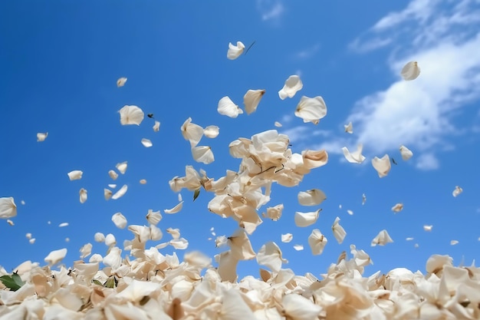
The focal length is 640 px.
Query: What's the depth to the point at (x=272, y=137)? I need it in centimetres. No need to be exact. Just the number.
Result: 81
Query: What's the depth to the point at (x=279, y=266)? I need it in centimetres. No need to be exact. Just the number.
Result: 74
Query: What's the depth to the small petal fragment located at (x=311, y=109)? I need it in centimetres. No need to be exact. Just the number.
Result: 90
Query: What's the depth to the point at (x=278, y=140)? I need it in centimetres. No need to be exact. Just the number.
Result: 82
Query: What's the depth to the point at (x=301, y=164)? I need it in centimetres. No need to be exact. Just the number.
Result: 80
